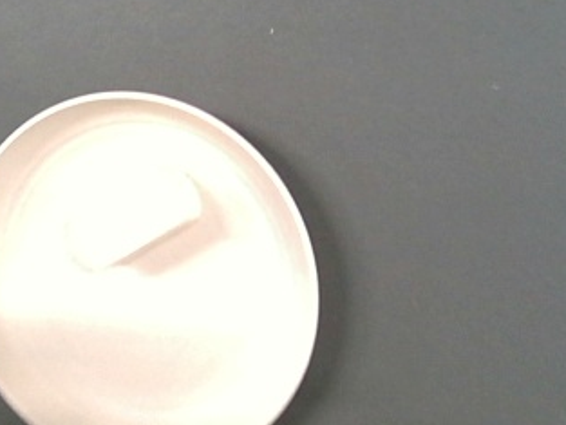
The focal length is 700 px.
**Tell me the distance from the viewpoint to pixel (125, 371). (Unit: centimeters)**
It's 37.4 cm away.

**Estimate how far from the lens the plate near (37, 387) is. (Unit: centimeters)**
Maybe 37.5 cm.

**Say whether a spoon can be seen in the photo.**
No, there's no spoon.

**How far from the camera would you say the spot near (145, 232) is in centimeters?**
It's roughly 33.6 cm from the lens.

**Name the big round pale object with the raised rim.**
It looks like a shallow bowl or plate.

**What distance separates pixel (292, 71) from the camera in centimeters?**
It's roughly 34.7 cm from the lens.

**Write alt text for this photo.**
A pale round dish holding a single whitish object sits on a dark grey surface, brightly overexposed.

